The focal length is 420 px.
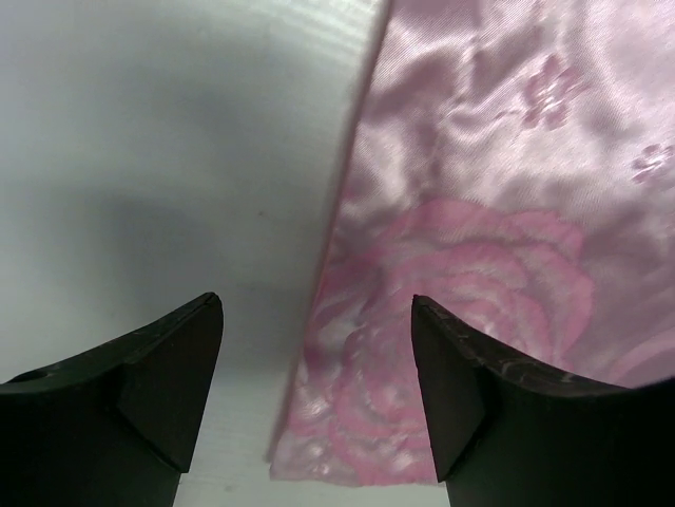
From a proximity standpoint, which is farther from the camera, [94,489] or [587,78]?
[587,78]

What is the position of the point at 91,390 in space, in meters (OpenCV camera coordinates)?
(-0.040, 0.023, 0.070)

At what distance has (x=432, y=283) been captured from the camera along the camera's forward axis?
0.176 m

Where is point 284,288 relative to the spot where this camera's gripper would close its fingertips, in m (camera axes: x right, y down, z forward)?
(-0.013, -0.004, 0.022)

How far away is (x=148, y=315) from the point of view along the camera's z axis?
16.8cm

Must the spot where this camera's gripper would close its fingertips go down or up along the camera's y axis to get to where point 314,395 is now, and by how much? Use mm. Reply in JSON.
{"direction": "down", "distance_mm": 49}

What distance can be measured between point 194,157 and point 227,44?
3.8cm

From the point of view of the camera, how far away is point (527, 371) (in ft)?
0.260

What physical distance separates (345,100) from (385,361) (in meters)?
0.115

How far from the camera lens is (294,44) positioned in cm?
13.1

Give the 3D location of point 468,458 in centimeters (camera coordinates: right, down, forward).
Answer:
(2.9, 4.2, 8.6)

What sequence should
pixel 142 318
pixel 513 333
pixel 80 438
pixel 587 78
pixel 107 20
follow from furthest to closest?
pixel 513 333, pixel 142 318, pixel 587 78, pixel 107 20, pixel 80 438

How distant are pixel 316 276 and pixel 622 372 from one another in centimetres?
17.7

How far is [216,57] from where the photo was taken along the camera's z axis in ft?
0.424

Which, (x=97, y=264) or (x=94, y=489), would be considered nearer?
(x=94, y=489)

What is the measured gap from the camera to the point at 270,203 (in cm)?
15.4

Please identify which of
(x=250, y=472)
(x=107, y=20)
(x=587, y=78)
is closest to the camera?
(x=107, y=20)

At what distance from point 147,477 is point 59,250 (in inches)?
3.88

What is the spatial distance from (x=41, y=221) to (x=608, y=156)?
21.4 centimetres

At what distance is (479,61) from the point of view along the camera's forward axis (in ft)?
0.451

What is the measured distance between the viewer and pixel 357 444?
222 mm

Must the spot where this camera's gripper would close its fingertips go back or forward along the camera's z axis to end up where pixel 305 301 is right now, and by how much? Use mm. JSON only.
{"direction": "forward", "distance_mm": 25}

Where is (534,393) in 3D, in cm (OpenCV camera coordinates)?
(3.0, 2.0, 6.1)

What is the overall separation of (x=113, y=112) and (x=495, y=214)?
5.64 inches

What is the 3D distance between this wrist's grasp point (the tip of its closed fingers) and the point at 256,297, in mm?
33

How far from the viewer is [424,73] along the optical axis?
138 mm

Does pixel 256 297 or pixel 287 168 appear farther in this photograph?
pixel 256 297
